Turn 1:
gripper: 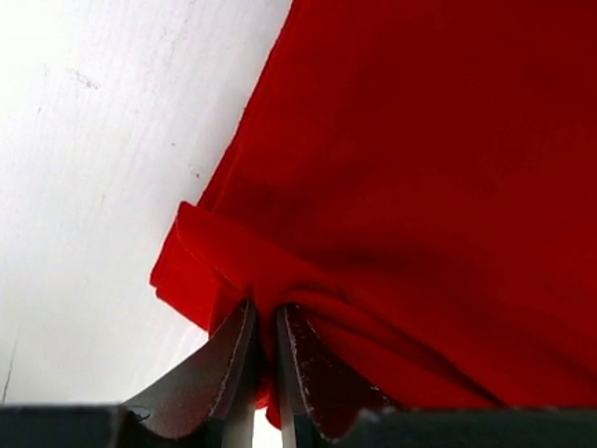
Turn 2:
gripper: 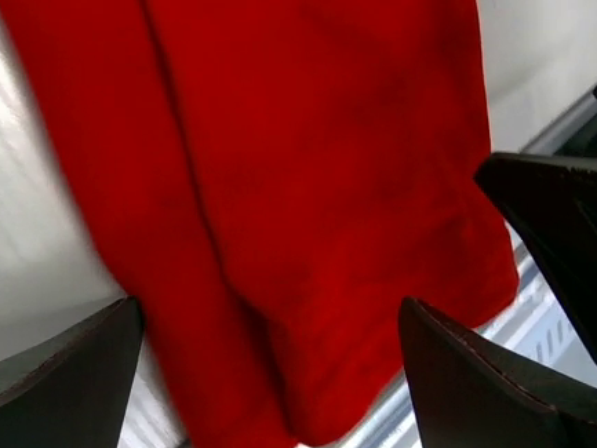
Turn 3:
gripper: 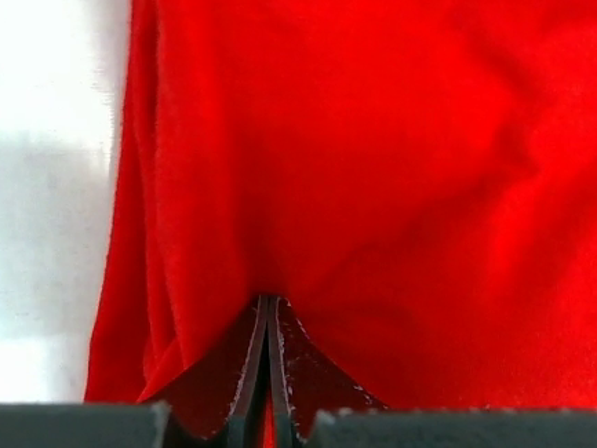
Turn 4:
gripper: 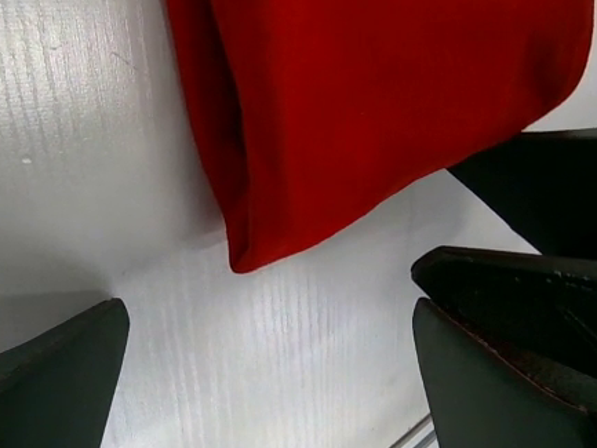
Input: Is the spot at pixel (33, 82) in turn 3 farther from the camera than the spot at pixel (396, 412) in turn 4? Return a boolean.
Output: false
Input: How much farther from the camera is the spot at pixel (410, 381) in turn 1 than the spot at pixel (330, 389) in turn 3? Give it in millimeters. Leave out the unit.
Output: 73
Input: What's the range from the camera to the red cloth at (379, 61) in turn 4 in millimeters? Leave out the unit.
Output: 149
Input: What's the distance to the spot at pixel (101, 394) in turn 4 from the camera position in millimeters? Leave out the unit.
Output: 127
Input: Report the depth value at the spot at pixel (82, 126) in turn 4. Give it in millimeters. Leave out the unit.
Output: 129
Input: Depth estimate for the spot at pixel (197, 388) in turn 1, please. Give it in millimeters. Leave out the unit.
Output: 84
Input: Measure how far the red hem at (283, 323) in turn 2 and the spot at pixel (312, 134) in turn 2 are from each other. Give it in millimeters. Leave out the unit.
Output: 61
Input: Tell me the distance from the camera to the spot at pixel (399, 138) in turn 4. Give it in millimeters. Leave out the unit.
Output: 162
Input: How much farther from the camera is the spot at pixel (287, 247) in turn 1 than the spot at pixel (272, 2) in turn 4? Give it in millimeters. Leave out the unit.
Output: 41
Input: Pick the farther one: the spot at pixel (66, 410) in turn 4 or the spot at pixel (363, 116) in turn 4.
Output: spot at pixel (363, 116) in turn 4
